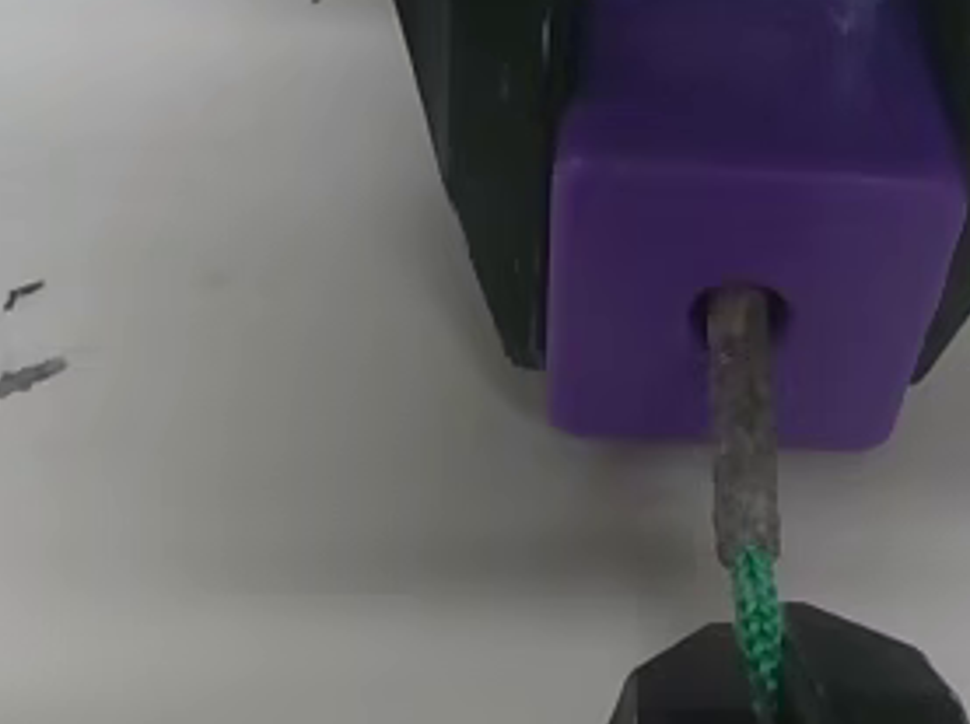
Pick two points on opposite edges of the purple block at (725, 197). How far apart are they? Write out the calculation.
Actual size ≈ 2.8 cm
Edges: (553, 186), (966, 214)
Size in pixels = √((966 − 553)² + (214 − 186)²) = 414 px
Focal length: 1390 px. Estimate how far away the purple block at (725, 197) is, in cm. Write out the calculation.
Depth = focal length × actual size ÷ size in pixels = 1390 × 2.8 ÷ 414 = 9.4 cm
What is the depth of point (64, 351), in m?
0.123
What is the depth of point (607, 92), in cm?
9.5
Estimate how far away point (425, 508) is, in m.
0.115
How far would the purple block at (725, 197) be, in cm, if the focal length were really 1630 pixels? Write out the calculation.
Depth = focal length × actual size ÷ size in pixels = 1630 × 2.8 ÷ 414 = 11.0 cm
